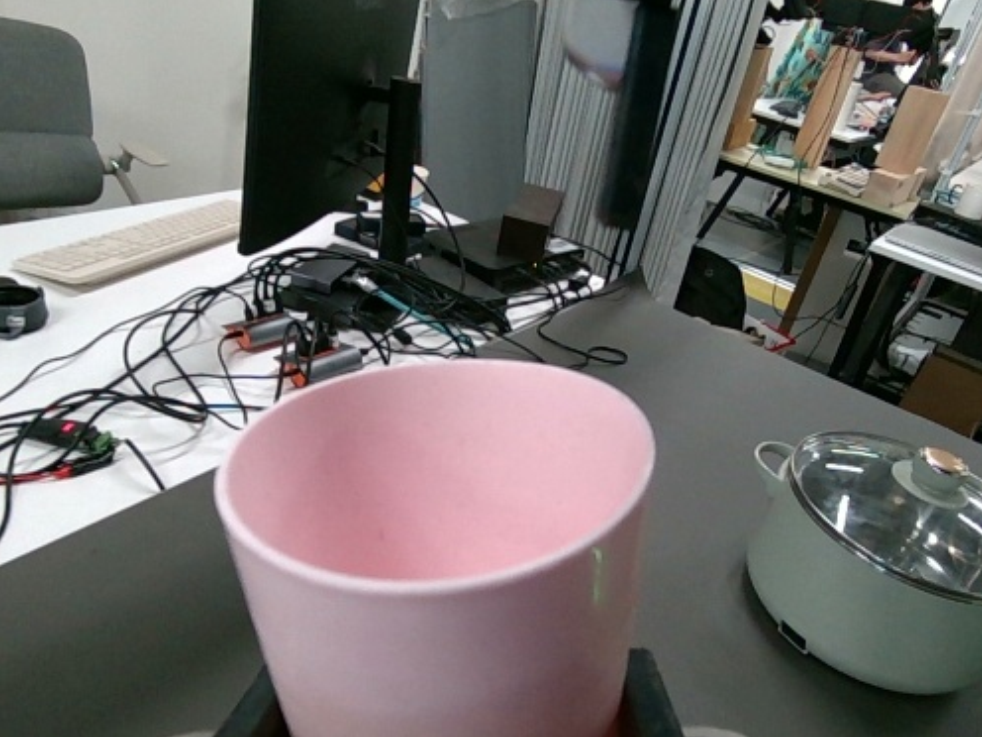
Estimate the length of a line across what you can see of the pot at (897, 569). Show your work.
True size: about 21.9 cm
Opposite edges: (909, 692), (924, 449)
Size in pixels = sqrt((924 - 909)^2 + (692 - 449)^2) = 243 px
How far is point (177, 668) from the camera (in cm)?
57.9
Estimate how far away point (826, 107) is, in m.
2.491
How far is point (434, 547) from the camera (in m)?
0.165
